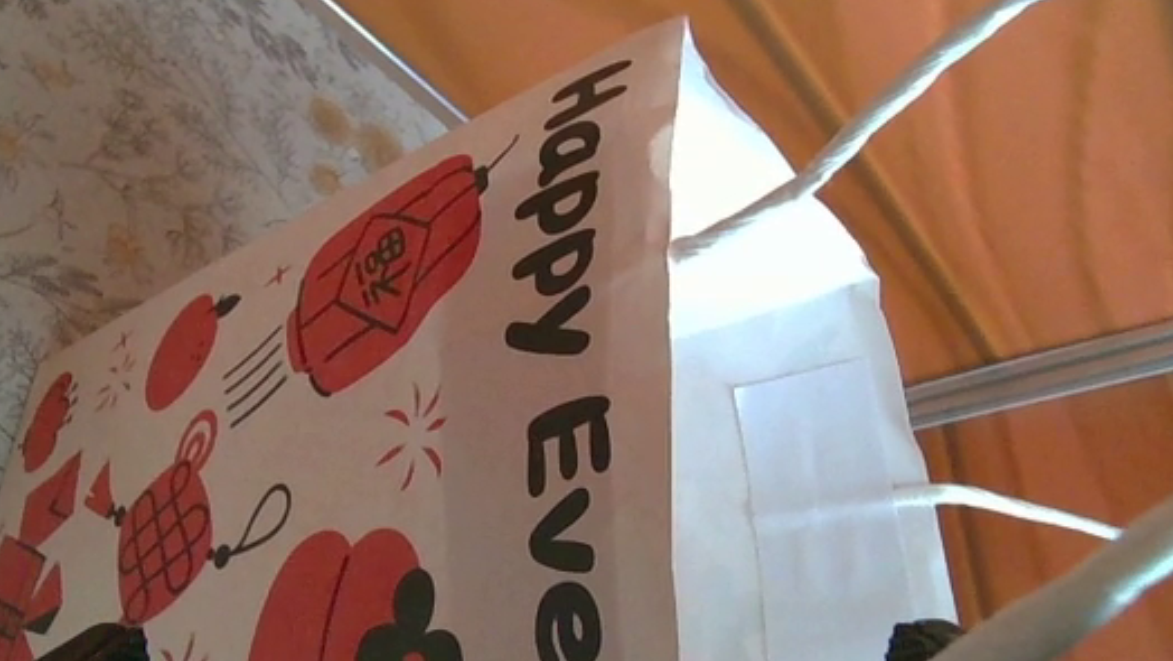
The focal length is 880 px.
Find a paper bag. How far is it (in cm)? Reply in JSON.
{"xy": [493, 523], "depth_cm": 13.8}
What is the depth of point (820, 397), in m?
0.236
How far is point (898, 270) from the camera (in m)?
0.754
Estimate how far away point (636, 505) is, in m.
0.117
